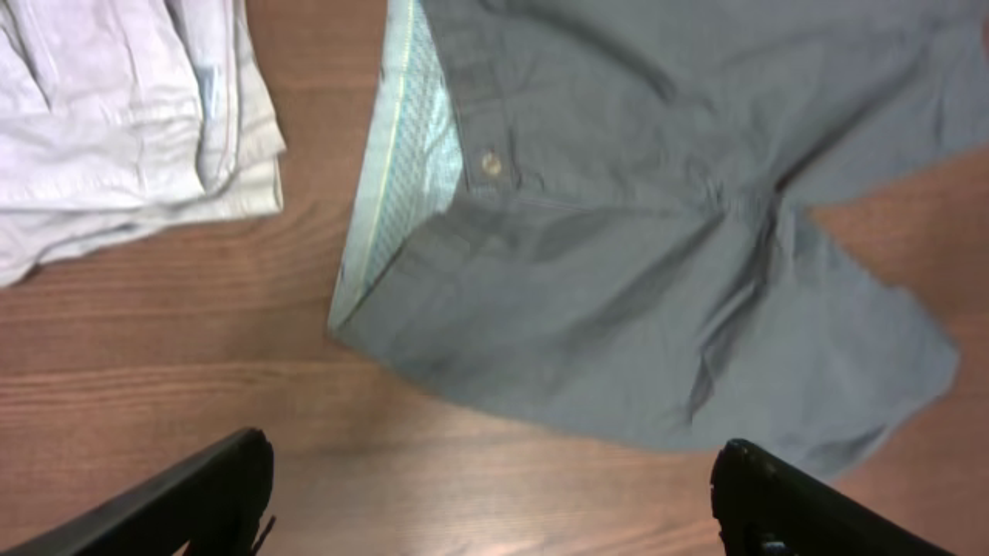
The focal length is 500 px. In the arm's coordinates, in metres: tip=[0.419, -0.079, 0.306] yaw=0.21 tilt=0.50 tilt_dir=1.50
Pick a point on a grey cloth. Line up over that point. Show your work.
Grey cloth: pixel (626, 303)
Going straight down, the gripper lands at: (436, 329)
Error right in the picture ≈ 0.158 m
Error up in the picture ≈ 0.021 m
Picture right, in the arm's axes = (cos(yaw), sin(yaw)) = (cos(0.21), sin(0.21)) = (0.978, 0.208)
Picture up, in the arm's axes = (-sin(yaw), cos(yaw)) = (-0.208, 0.978)
Move = error right × picture right + error up × picture up = 0.158 × (0.978, 0.208) + 0.021 × (-0.208, 0.978) = (0.150, 0.053) m
New position = tip + move = (0.419, -0.079) + (0.150, 0.053) = (0.569, -0.026) m
Length of the move = √(0.150² + 0.053²) = 0.159 m
Already lined up (within 0.02 m)? 0.159 ≥ 0.02, so no
